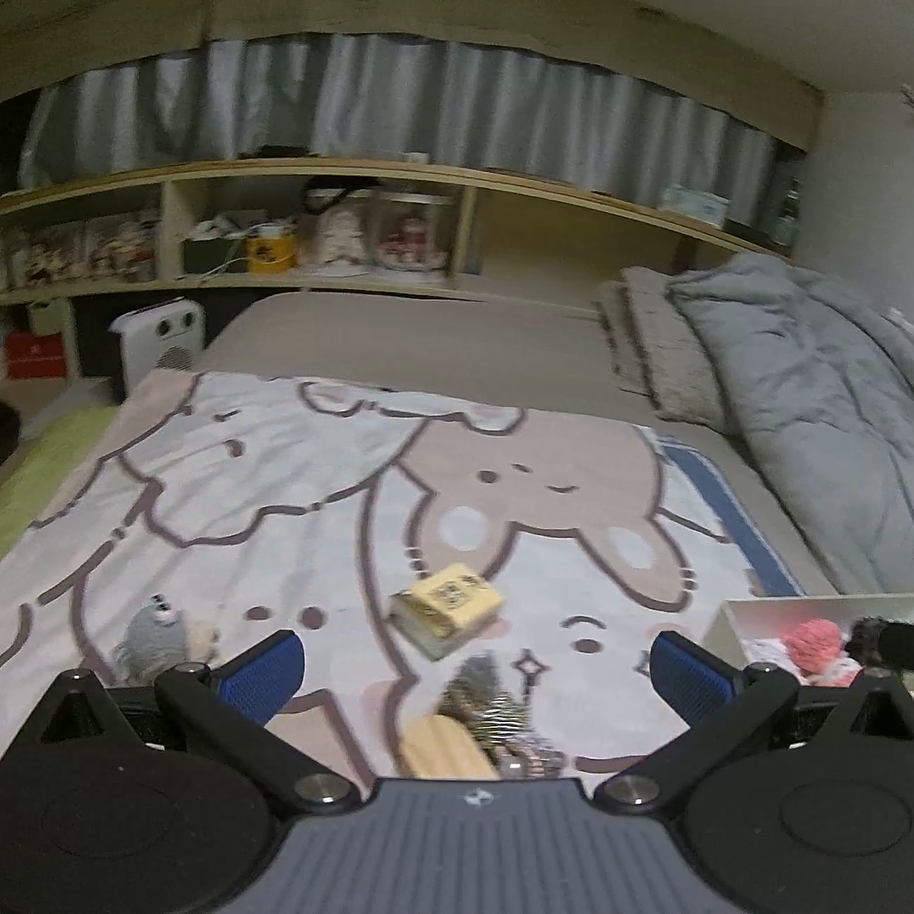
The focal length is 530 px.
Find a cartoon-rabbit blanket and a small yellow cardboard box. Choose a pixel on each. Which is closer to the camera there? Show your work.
Cartoon-rabbit blanket: pixel (211, 479), depth: about 47.4 cm
Small yellow cardboard box: pixel (448, 610), depth: about 37.7 cm
Depths: 37.7 < 47.4
Closer: small yellow cardboard box
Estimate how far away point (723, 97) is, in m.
1.033
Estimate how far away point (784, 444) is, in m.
0.683
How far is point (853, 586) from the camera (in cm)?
52.5
